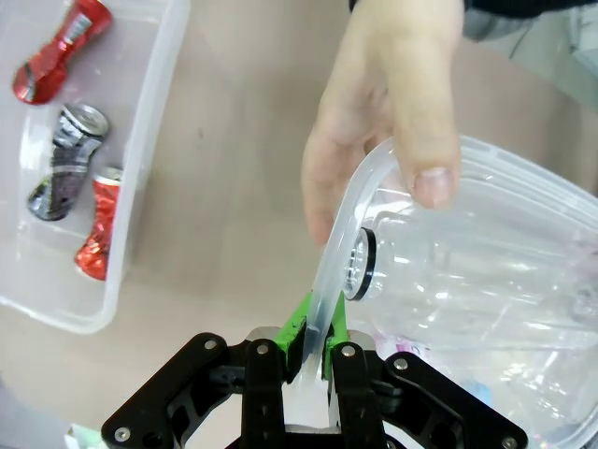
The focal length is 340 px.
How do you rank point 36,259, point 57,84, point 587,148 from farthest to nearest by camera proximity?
point 587,148 → point 36,259 → point 57,84

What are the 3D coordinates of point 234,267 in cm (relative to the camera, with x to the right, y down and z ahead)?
(-6.5, 3.8, 33.9)

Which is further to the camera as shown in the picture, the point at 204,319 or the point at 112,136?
the point at 204,319

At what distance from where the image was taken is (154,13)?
0.275 metres

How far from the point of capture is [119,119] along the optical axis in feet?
0.971

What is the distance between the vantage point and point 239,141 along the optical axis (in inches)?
12.32

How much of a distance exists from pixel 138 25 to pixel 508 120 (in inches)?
16.58

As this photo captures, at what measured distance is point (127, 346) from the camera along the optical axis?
34.9 cm

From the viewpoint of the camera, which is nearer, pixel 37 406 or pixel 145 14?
pixel 145 14

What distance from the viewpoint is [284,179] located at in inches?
12.76

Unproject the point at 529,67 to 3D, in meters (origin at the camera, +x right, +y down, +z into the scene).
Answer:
(0.286, -0.201, 0.317)

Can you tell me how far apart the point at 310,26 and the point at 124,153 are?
0.224 meters

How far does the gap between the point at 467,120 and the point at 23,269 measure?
1.805 feet

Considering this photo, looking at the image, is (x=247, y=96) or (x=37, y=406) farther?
(x=37, y=406)

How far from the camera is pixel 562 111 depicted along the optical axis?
333 millimetres

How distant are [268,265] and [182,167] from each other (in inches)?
5.10

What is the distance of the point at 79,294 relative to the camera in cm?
33.0

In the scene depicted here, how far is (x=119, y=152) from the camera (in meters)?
0.303

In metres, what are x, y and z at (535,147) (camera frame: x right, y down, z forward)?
(0.294, -0.102, 0.340)

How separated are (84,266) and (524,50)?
582 millimetres

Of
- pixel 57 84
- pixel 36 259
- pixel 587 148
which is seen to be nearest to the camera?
pixel 57 84

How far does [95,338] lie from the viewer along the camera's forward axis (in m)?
0.344

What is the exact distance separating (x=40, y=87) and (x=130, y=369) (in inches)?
13.07
